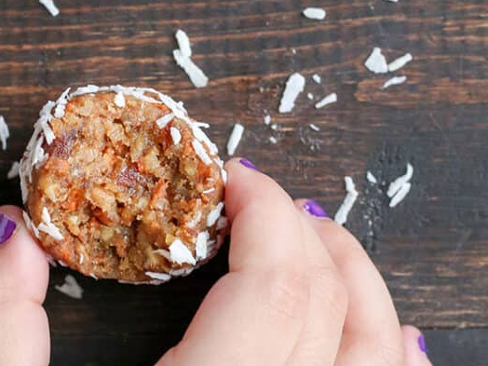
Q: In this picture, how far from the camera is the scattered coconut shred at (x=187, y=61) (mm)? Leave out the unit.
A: 258
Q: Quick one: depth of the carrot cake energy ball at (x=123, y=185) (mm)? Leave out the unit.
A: 237
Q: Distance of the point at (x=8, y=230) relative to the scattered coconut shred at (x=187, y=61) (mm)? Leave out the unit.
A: 44
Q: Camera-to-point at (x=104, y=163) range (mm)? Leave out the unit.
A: 238
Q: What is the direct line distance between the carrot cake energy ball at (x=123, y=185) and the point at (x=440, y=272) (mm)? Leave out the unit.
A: 63
